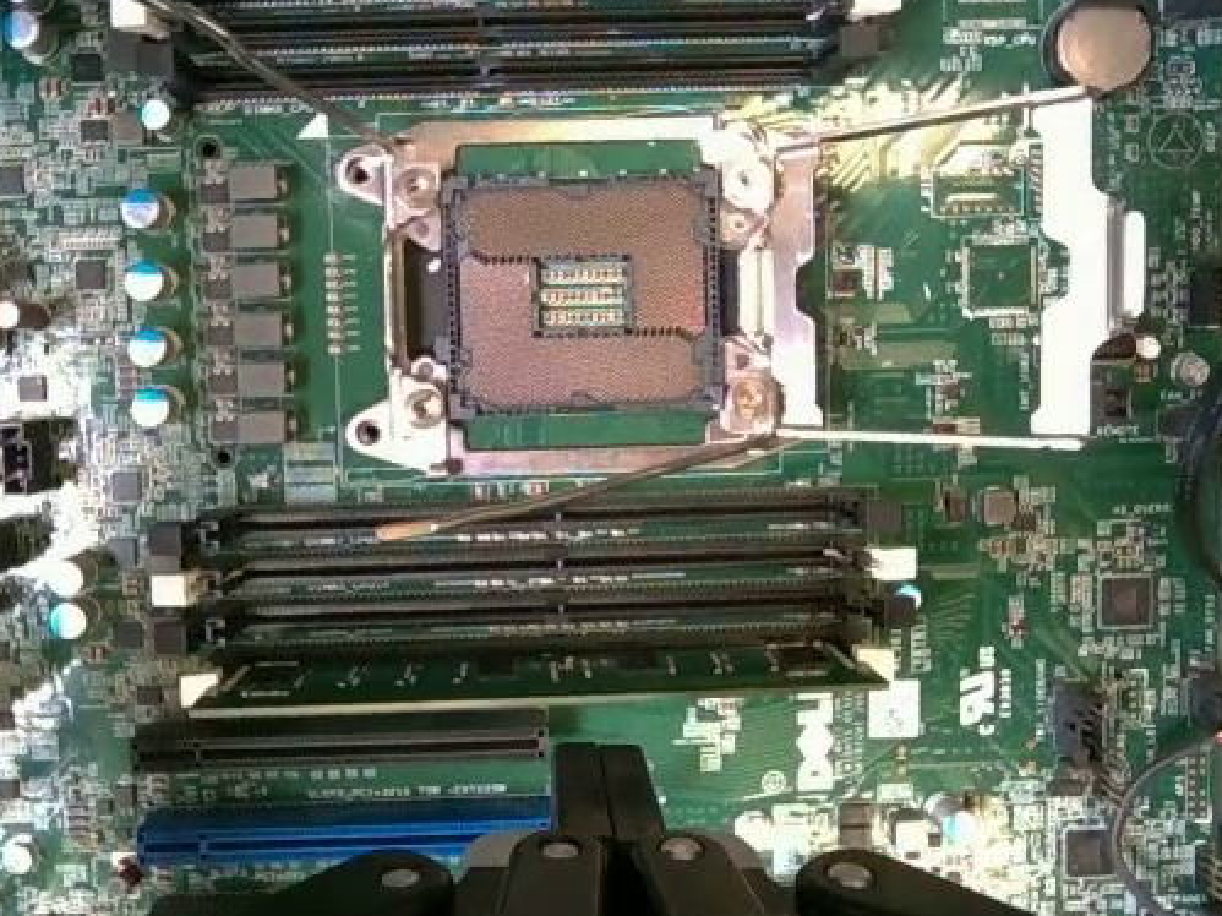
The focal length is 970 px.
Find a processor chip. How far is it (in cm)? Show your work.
Location: (586, 280)
Opposite edges: (451, 297), (715, 292)
Apparent span = sqrt((715 - 451)^2 + (297 - 292)^2) = 264 px
Real span: about 5.7 cm
Depth = focal length * real span / apparent span = 970 * 5.7 / 264 = 20.9 cm
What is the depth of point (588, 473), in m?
0.211
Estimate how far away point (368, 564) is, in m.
0.209
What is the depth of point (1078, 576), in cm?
21.5
